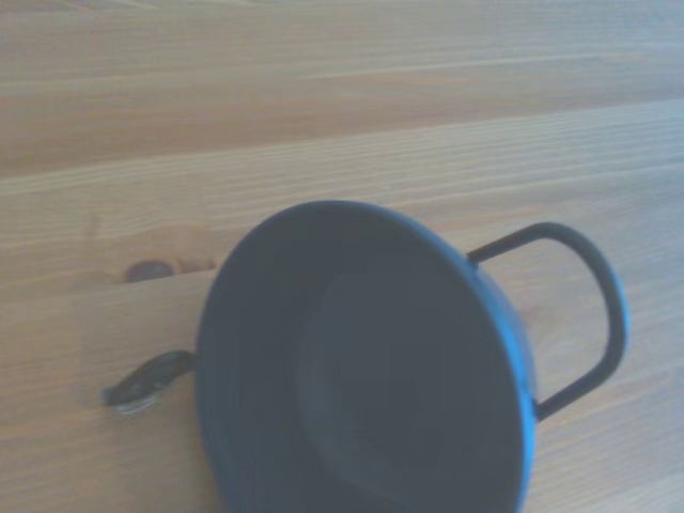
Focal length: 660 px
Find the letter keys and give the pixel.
Not visible.
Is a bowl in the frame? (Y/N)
Y.
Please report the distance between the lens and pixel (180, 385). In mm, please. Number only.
267
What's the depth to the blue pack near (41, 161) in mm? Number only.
Blue pack not found.
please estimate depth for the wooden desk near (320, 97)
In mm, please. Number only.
334
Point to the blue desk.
Blue desk not visible.
